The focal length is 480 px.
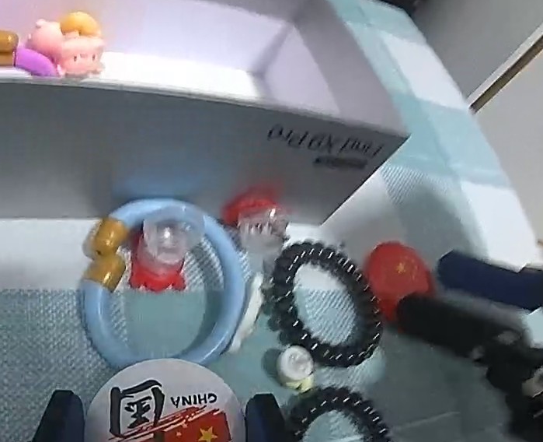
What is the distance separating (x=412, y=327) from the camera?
18.3 cm

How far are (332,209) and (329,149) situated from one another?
4.4cm

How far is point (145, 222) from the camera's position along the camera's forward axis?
0.499 ft

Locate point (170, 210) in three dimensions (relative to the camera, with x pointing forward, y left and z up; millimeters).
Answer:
(157, 33, 4)

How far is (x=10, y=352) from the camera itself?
0.121 meters

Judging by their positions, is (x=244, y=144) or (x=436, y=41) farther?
(x=436, y=41)

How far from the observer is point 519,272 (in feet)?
0.675

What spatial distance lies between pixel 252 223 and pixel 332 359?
57 millimetres

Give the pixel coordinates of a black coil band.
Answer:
(325,306)

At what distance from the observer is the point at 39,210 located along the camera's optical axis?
14.5 centimetres

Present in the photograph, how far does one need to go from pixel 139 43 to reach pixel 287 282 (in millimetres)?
129

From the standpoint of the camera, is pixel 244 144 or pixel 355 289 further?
pixel 355 289

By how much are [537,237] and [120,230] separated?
3.384ft

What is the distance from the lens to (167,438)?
0.107m

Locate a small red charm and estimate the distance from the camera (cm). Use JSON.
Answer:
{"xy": [259, 220], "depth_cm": 17.3}

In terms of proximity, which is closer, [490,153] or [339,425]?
[339,425]

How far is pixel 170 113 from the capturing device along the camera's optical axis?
0.126 m

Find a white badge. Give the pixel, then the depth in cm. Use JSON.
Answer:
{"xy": [161, 436], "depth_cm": 10.7}

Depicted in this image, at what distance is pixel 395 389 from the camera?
18.3 centimetres

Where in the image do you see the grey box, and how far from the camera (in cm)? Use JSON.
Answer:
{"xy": [85, 134], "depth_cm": 12.3}

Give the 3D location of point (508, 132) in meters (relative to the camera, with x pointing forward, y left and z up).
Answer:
(0.589, -0.326, 0.126)

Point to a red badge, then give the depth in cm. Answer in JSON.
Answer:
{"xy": [394, 271], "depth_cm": 20.9}

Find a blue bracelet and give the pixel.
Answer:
(161, 289)
